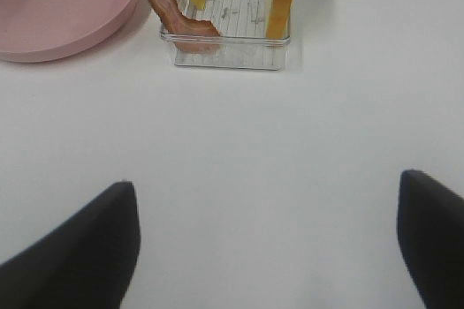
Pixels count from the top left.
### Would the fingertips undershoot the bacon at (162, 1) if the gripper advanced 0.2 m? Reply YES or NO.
YES

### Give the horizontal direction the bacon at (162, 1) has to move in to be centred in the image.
Right

